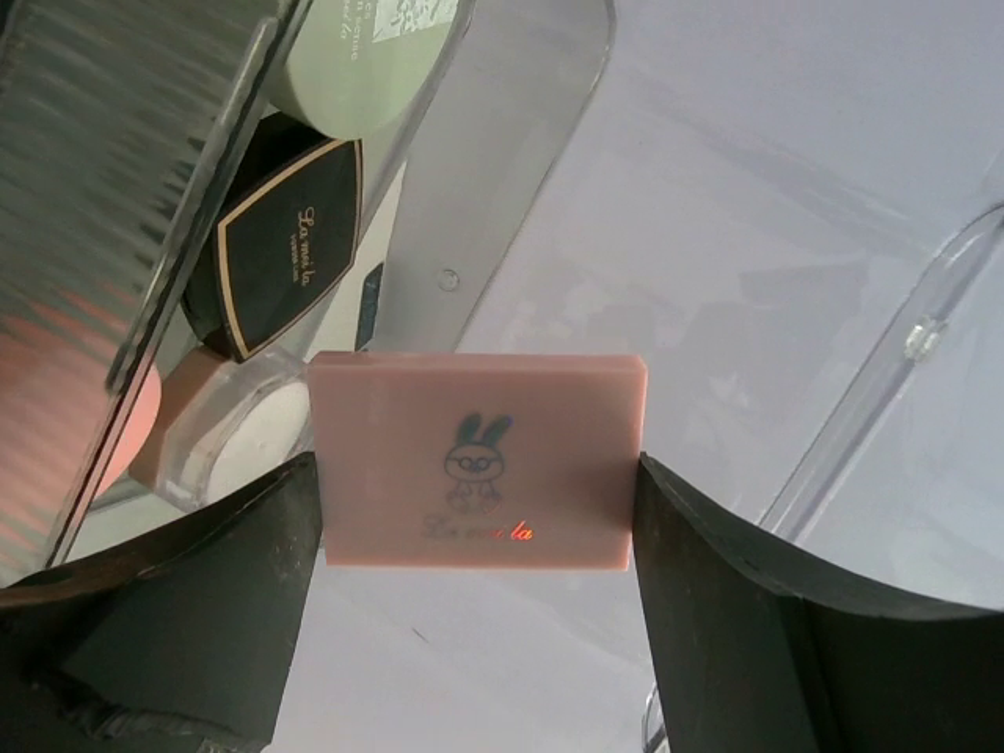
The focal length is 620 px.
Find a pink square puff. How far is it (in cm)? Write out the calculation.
Position in the image: (476, 410)
Endpoints: (316, 457), (636, 463)
Span in the image = sqrt((636 - 316)^2 + (463 - 457)^2) = 320 px
Physical span ≈ 6.6 cm
Distance from the camera = focal length * physical span / span in the image = 620 * 6.6 / 320 = 12.8 cm
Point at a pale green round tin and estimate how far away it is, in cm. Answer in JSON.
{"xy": [353, 63], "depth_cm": 14.8}
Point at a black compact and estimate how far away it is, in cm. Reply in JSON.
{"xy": [283, 236], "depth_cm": 18.0}
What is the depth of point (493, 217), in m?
0.267
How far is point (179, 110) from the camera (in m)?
0.106
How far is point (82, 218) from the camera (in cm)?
11.3
